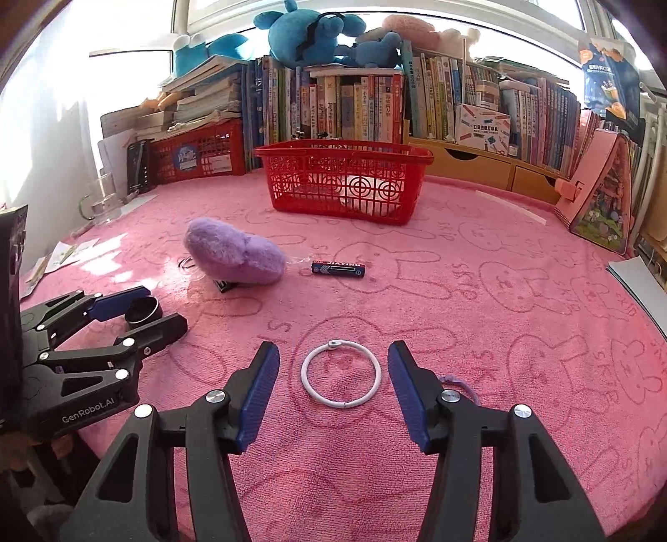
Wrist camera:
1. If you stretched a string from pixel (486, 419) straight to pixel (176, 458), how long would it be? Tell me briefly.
Around 13.9cm.
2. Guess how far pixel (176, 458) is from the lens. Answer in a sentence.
The camera is 8.8cm from pixel (176, 458).
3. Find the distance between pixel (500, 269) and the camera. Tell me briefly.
Depth: 21.9cm.
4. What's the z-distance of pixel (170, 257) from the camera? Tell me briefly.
23.9cm from the camera.
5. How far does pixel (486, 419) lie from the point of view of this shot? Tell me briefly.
Close to 6.4cm.
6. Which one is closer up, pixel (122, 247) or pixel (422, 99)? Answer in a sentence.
Pixel (122, 247) is in front.
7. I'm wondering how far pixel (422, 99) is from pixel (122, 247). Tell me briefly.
Approximately 63.2cm.
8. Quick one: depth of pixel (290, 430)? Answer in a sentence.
The camera is 10.8cm from pixel (290, 430).
